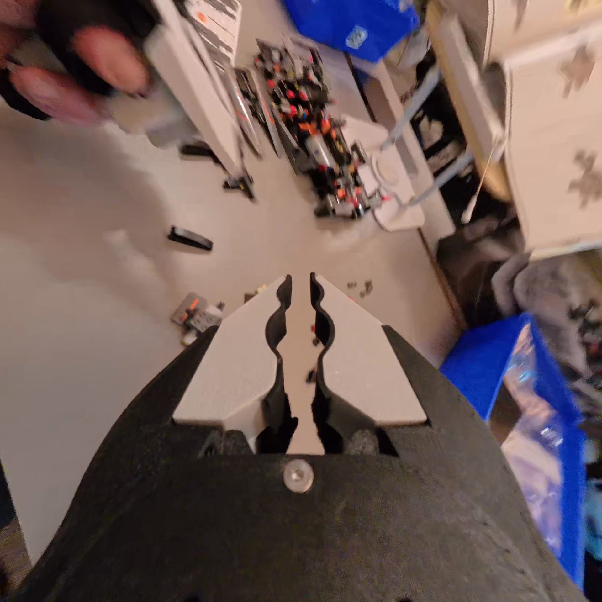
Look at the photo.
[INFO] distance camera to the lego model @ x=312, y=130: 35 centimetres
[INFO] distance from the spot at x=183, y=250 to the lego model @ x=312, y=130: 25 centimetres
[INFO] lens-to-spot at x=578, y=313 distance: 39 centimetres
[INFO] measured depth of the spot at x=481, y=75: 32 centimetres
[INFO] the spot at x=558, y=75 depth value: 29 centimetres
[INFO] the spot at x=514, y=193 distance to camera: 31 centimetres
